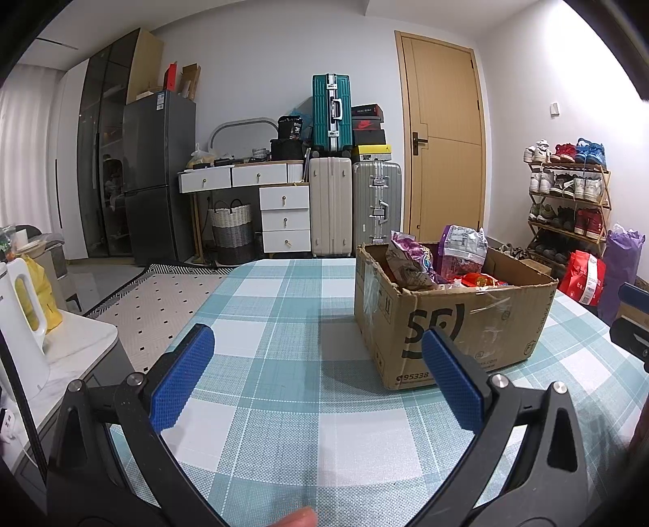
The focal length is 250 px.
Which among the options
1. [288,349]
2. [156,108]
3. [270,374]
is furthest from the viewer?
[156,108]

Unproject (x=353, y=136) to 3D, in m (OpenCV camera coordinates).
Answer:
(0.262, -0.866, 1.683)

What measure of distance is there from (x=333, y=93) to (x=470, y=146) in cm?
151.9

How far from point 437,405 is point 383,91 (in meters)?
2.385

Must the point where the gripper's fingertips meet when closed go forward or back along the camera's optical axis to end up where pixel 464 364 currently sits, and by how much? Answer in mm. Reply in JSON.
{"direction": "back", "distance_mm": 58}

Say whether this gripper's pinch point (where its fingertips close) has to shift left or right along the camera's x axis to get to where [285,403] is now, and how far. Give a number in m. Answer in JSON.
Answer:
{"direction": "left", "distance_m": 0.029}

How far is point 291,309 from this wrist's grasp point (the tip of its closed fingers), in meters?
0.244

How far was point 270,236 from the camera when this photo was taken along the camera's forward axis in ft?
5.852

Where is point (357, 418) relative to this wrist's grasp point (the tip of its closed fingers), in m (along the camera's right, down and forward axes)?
(0.034, 0.106, 0.047)

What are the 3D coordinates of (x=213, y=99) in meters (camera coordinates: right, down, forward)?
(-0.957, -1.423, 1.839)

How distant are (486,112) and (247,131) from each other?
242.8cm

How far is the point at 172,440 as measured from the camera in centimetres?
13.8

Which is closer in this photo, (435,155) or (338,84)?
(338,84)

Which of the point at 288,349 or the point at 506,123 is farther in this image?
the point at 506,123

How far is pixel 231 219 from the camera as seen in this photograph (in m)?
1.721

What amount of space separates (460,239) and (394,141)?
6.769 ft

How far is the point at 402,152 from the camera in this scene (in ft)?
6.725

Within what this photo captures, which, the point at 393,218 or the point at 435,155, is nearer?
the point at 393,218

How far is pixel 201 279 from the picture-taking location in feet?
5.179

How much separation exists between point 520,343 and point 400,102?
91.70 inches

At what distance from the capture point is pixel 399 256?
0.260m

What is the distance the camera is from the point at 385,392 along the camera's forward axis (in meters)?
0.205

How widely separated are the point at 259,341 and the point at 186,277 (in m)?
1.548

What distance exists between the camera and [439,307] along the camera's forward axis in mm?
172

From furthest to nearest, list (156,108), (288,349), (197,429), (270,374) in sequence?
1. (156,108)
2. (288,349)
3. (270,374)
4. (197,429)

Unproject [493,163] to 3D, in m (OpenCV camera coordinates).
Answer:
(1.825, -0.938, 2.000)

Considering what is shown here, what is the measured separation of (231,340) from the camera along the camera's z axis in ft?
0.944
